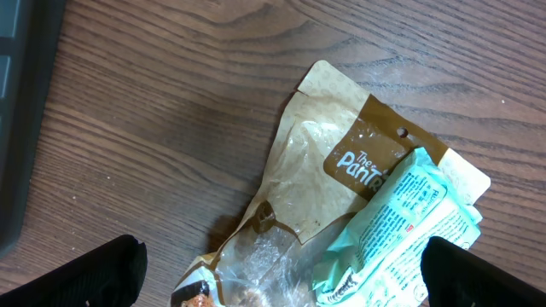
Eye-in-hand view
> Estimate, in the real 3D scene, the distance from the spot at pixel 201,102 to the spot at pixel 370,14. Measure in mm.
130 mm
> Roughly how far is the spot at pixel 306,31 from the spot at pixel 250,275 in the actual scene? Measure in mm.
173 mm
> Range to the spot at pixel 394,240? Measure in mm.
172 mm
